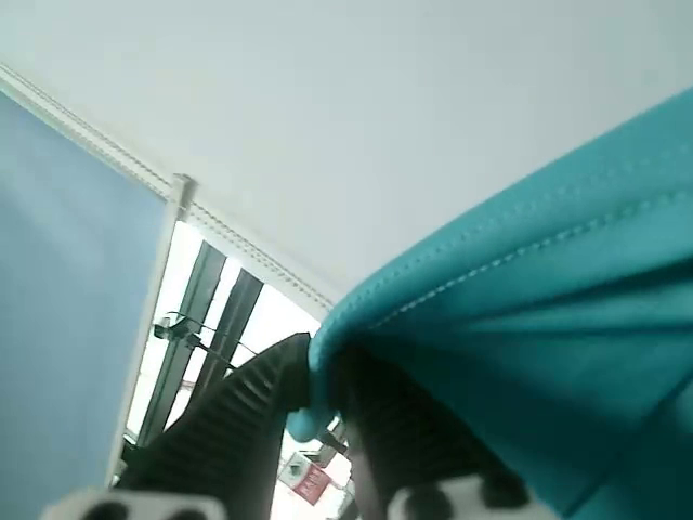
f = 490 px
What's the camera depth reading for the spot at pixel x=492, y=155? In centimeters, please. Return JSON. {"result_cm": 59.3}
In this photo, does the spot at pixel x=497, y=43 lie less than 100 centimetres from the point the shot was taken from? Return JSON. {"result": true}
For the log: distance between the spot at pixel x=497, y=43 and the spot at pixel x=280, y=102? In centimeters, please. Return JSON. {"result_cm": 28.8}
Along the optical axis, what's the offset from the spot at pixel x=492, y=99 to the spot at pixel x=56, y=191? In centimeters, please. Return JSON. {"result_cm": 45.0}
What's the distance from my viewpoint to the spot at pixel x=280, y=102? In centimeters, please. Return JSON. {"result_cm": 67.3}
